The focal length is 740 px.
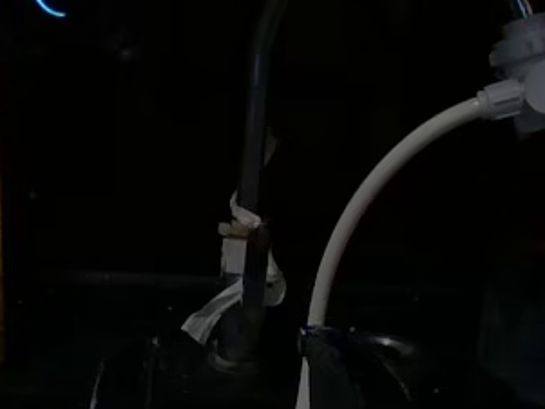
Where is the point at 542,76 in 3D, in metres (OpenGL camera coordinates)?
(0.127, 0.061, -0.377)

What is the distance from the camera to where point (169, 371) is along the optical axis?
0.49 metres

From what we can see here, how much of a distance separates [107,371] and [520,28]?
1.166 feet

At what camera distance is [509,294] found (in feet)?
1.70

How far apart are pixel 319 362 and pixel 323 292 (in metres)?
0.34

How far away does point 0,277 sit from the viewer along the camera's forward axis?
1.508ft

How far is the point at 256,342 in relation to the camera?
0.48 m

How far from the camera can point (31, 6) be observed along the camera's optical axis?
0.49m

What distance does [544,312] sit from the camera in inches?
19.66

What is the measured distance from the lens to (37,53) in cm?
49.9

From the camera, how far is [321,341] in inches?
4.14

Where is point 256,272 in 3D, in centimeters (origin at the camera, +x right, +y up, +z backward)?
(-1.1, -4.1, -44.5)

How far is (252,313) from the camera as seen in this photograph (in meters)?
0.45

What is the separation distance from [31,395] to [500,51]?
0.34 metres

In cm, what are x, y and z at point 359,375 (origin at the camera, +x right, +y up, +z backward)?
(1.1, -2.2, -9.4)
